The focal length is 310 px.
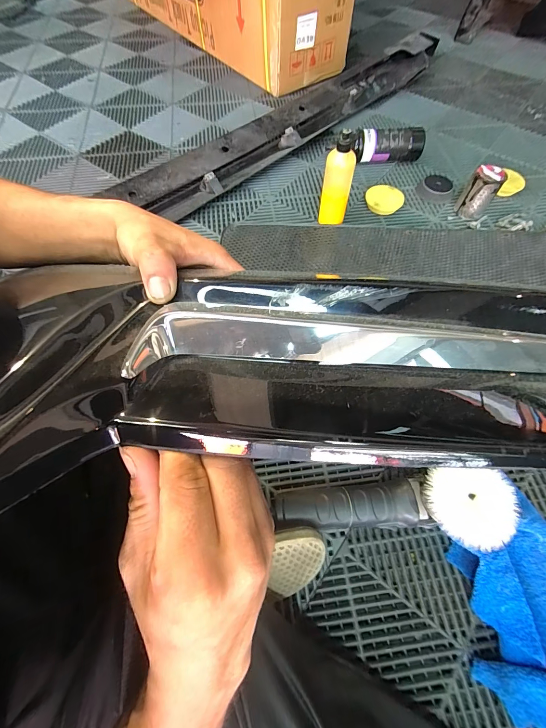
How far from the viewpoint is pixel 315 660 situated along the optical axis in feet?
1.21

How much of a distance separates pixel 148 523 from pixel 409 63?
161.7cm

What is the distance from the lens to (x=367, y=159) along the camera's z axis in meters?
0.91

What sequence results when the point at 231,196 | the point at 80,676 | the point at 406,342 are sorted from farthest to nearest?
the point at 231,196 → the point at 80,676 → the point at 406,342

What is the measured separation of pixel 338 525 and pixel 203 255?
0.40 meters

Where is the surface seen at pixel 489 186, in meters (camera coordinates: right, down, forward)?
(0.515, -0.421, 0.741)

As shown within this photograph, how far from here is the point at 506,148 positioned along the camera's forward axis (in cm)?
96.1

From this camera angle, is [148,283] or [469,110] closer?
[148,283]

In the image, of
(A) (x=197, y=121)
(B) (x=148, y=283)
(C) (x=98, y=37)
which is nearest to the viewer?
(B) (x=148, y=283)

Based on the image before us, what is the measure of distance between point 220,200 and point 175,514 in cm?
89.2

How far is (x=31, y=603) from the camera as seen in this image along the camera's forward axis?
0.23 meters

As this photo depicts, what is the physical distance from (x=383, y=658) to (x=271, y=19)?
161.2 cm

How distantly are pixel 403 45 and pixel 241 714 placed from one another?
1.75 m

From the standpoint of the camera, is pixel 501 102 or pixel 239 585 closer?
pixel 239 585

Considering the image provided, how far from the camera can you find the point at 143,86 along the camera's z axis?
117.4cm

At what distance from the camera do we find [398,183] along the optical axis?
904 millimetres

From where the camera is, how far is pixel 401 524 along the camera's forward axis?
0.45m

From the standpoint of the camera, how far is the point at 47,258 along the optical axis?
300 mm

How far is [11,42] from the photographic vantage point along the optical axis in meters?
1.32

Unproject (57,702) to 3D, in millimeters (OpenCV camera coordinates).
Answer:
(-194, 304, 281)

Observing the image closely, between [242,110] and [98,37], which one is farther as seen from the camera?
[98,37]

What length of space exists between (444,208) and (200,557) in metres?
0.99

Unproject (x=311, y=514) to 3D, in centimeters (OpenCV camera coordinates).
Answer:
(5.6, 21.8, 45.2)
